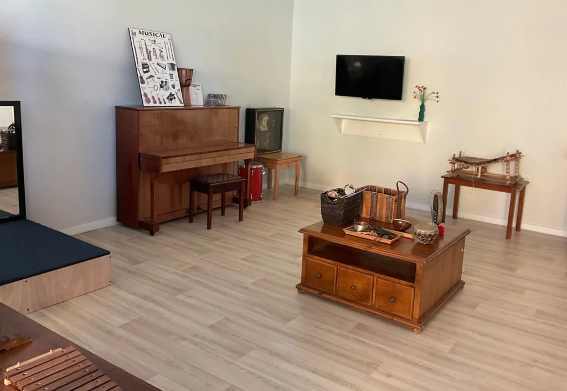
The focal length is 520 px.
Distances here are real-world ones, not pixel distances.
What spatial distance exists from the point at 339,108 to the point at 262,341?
4189 mm

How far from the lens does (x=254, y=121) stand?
6105 mm

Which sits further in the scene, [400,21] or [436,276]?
[400,21]

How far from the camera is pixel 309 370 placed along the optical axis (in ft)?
8.65

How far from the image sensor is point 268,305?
336 centimetres

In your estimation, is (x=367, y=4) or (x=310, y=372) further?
(x=367, y=4)

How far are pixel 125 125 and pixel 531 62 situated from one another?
4.00 metres

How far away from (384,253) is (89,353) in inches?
70.2

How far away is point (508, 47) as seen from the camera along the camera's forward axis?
529 cm

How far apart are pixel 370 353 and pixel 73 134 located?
121 inches

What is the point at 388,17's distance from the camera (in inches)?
235

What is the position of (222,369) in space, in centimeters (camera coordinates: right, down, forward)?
(-31, 88, 261)

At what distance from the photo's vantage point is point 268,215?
5.54m

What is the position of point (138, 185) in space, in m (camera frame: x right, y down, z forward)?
(-1.30, -0.09, 4.64)

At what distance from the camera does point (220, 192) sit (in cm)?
493

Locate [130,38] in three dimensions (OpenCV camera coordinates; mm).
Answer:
(-1373, -1413, 4660)

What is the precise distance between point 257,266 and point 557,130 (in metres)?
3.35

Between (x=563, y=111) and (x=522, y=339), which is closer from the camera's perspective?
(x=522, y=339)

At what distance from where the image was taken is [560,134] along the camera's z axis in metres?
5.14

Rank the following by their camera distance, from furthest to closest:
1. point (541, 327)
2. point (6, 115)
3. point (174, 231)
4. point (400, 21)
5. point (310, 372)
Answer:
point (400, 21) > point (174, 231) > point (6, 115) > point (541, 327) > point (310, 372)

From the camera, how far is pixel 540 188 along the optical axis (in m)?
5.32

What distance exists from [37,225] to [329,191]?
222cm

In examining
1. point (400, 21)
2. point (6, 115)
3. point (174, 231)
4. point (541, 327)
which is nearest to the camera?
point (541, 327)
